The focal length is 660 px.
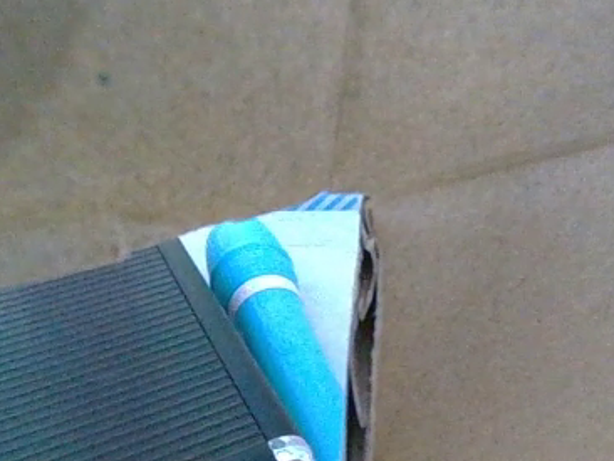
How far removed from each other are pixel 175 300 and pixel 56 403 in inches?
2.53

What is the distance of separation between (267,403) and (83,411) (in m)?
0.062

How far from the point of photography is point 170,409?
0.222 meters

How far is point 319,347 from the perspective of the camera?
29.9 centimetres

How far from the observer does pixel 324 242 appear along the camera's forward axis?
0.430 m

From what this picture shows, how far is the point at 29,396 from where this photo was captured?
228mm

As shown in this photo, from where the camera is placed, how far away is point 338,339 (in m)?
0.347

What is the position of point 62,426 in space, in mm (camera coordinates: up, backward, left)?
(-65, -216, 80)

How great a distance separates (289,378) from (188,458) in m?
0.082

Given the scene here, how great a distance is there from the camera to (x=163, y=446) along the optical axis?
209 mm

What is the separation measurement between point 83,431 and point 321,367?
107 mm

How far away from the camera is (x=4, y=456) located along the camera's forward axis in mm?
206

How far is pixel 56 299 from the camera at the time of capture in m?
0.274

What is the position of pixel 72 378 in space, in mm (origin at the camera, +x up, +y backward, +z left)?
(-53, -236, 83)

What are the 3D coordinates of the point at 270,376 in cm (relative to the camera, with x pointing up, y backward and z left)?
(-6.4, -28.4, 1.5)

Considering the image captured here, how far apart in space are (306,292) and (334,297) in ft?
0.056

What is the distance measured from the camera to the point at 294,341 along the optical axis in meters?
0.298
